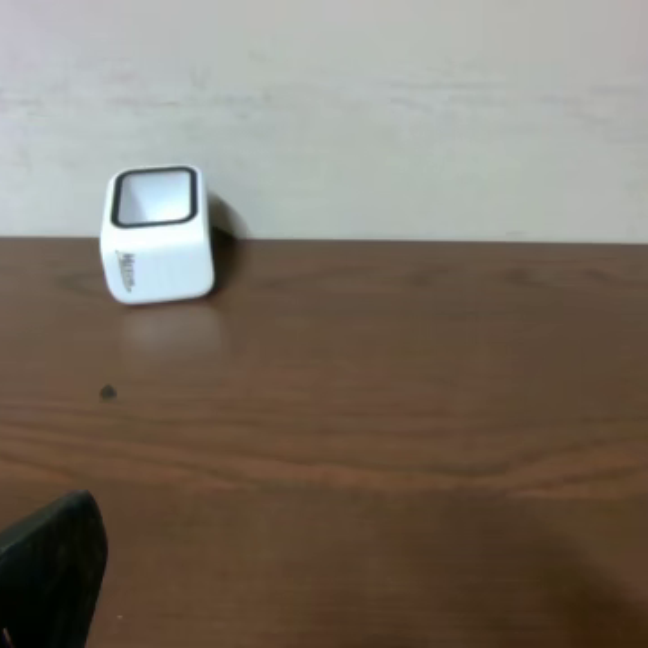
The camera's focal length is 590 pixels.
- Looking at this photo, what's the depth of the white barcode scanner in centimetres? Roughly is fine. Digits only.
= 47
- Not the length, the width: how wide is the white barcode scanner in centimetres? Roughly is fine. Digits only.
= 9
